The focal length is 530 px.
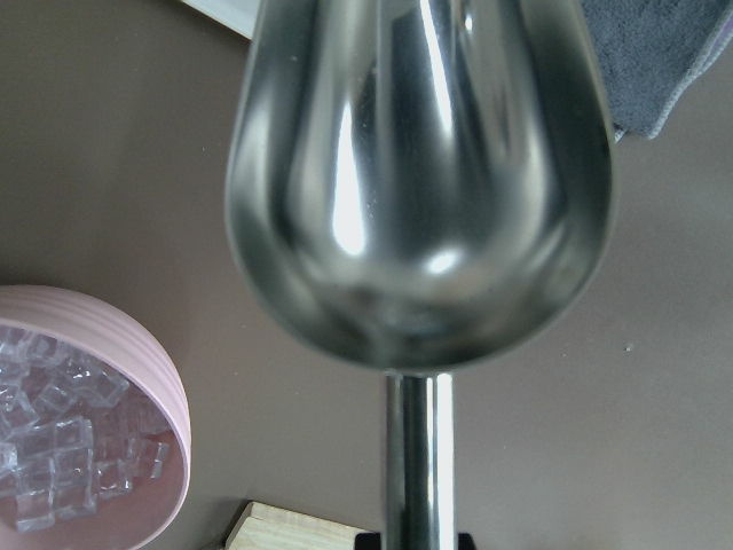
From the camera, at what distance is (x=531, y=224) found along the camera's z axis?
13.8 cm

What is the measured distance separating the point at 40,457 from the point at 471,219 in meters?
0.360

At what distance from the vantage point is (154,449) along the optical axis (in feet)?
1.227

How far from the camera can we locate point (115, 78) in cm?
30.0

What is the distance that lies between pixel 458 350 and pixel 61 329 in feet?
0.753

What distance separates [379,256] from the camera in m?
0.131

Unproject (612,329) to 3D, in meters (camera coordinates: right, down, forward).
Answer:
(0.189, 0.043, 0.409)

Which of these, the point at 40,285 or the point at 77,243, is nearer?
the point at 40,285

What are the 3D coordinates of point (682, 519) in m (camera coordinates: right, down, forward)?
(0.314, 0.246, 0.527)

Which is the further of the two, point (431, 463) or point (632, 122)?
point (632, 122)

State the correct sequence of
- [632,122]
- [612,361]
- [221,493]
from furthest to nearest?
[221,493]
[612,361]
[632,122]

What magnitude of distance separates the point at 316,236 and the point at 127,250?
0.259 meters

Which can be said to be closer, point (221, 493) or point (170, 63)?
point (170, 63)

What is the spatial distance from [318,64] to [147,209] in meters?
0.236

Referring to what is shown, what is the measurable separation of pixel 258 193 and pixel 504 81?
7.3 cm

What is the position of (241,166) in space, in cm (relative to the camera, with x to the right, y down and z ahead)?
(-3.4, -2.9, 14.3)

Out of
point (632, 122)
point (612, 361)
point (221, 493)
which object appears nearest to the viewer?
point (632, 122)

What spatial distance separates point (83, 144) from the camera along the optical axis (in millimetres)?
315

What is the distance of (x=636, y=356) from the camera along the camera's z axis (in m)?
0.424

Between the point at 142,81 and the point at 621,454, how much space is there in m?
0.481

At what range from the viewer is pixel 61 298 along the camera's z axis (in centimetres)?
30.3

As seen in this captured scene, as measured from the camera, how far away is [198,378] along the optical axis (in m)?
0.402

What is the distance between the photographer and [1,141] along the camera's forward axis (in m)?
0.311
